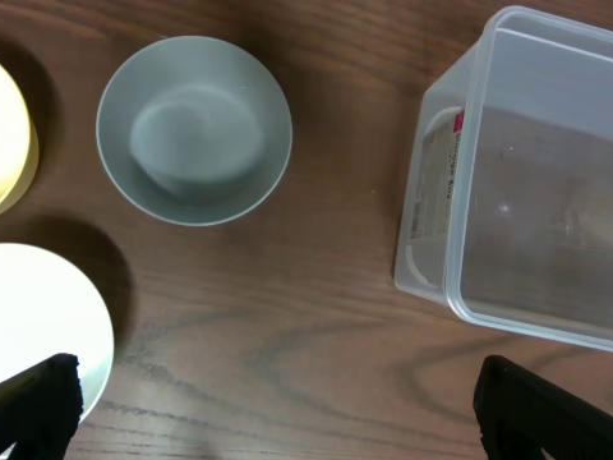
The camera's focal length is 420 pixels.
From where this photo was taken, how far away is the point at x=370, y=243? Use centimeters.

32.2 cm

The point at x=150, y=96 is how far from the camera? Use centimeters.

28.1 cm

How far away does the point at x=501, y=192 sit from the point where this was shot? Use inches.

13.8 in

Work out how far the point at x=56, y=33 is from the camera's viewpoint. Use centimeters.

27.8 cm

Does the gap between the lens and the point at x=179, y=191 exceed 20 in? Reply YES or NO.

NO

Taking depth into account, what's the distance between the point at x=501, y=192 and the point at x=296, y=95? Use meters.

0.183 m

